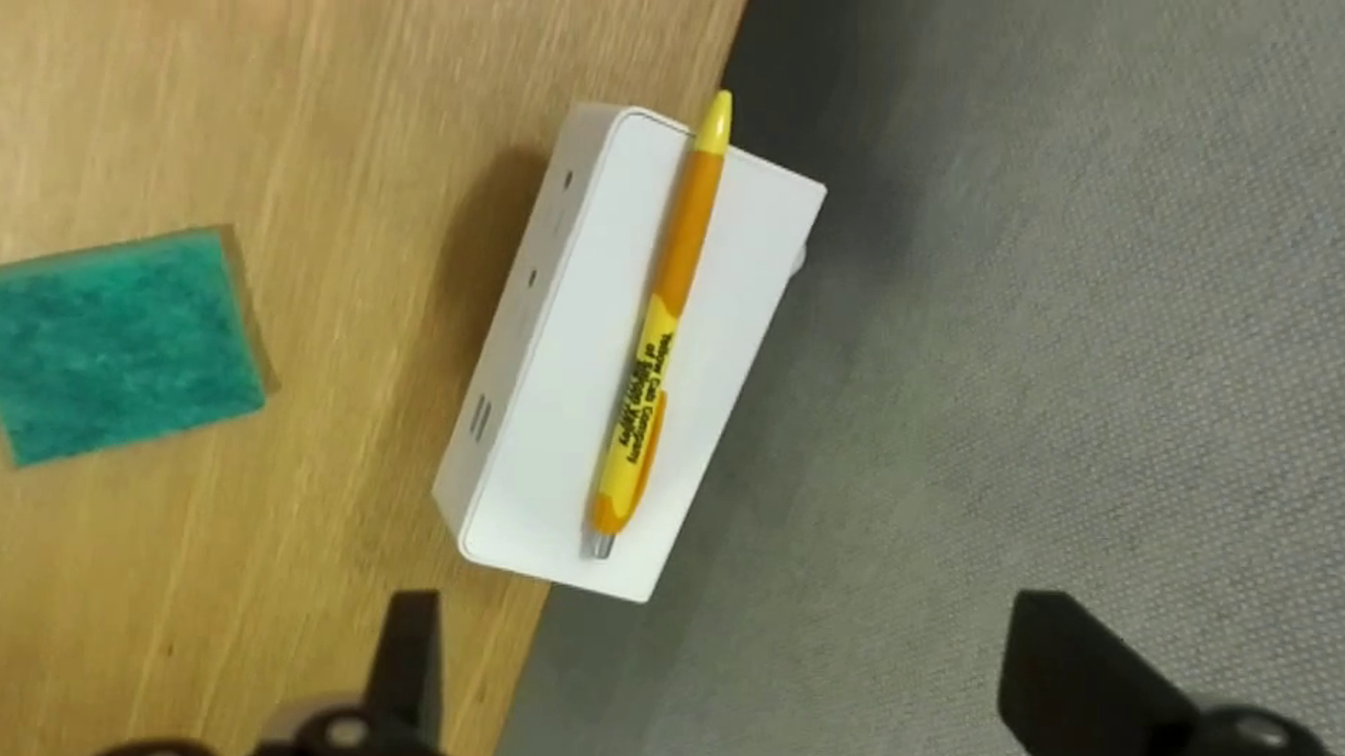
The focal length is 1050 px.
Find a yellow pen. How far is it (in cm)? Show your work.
Position in the image: (646, 397)
Endpoints: (601, 559), (728, 93)
Apparent size = √((728 - 601)² + (559 - 93)²) = 483 px
Physical size ≈ 13.9 cm
Depth = focal length × physical size / apparent size = 1050 × 13.9 / 483 = 30.2 cm
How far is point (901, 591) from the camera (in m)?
0.364
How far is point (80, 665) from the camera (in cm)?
38.3
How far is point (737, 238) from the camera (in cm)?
29.6
